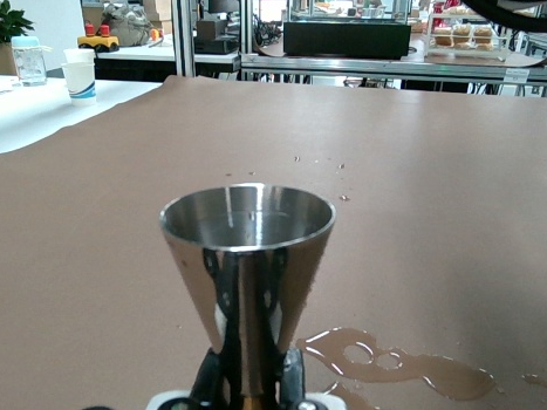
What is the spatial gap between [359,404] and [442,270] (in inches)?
6.88

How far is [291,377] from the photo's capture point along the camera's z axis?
13.8 centimetres

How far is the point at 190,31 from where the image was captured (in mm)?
1209

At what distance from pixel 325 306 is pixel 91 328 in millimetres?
170

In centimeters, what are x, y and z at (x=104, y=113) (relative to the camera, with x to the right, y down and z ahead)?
(-33.0, -18.0, 90.1)

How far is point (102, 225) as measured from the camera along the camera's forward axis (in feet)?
1.52

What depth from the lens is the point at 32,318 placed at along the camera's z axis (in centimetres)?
32.8

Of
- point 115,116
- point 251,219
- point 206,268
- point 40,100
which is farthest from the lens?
point 40,100

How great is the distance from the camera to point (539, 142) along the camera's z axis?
2.461 feet

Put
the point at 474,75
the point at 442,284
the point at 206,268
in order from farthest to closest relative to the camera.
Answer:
the point at 474,75 > the point at 442,284 > the point at 206,268

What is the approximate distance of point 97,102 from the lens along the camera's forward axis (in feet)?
3.34

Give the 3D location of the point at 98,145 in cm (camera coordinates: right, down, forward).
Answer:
(-26.9, -9.1, 70.9)

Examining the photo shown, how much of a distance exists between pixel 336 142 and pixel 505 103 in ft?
1.76

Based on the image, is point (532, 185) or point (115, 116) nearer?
point (532, 185)

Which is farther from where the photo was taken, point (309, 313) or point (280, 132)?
point (280, 132)

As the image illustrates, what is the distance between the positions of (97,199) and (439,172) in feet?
1.44

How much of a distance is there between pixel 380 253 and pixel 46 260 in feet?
0.98

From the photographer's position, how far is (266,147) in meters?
0.71

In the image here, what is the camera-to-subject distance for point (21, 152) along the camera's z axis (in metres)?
0.67

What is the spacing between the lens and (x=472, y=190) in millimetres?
559

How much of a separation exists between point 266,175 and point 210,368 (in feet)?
1.52

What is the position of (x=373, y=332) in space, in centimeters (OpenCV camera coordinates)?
(7.1, 9.0, 31.7)

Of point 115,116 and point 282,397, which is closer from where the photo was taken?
point 282,397
